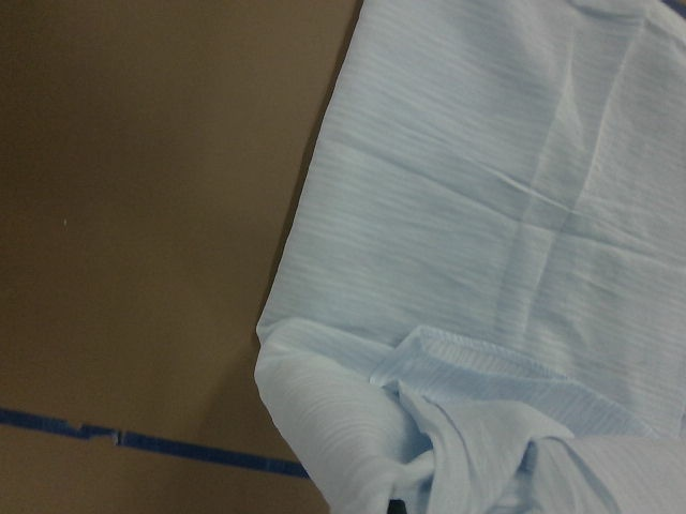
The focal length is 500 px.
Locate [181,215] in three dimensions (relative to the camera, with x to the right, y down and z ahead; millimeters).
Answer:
(-107, -29, 330)

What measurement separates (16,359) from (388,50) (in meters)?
0.320

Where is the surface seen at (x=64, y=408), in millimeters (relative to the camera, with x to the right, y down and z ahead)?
(-181, 97, 323)

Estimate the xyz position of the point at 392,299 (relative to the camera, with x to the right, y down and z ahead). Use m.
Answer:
(0.035, 0.028, 0.352)

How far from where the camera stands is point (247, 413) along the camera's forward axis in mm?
342

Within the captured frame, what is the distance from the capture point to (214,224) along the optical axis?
33.4cm

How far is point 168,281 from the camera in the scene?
33.1cm

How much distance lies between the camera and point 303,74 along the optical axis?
13.31 inches

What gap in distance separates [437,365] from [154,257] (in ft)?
0.685

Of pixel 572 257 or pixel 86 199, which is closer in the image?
pixel 86 199

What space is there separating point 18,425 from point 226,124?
0.236 meters

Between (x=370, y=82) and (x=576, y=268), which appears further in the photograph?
(x=576, y=268)

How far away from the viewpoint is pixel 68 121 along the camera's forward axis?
0.317 metres

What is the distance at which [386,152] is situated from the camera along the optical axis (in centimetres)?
34.9

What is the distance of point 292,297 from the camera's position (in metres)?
0.341

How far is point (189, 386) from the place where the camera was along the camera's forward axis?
335 mm

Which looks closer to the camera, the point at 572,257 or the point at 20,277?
the point at 20,277

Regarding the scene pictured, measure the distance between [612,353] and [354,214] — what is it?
229 mm

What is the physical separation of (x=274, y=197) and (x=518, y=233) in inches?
7.03

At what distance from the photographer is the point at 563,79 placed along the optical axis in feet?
1.208

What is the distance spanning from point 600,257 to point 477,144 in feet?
0.424
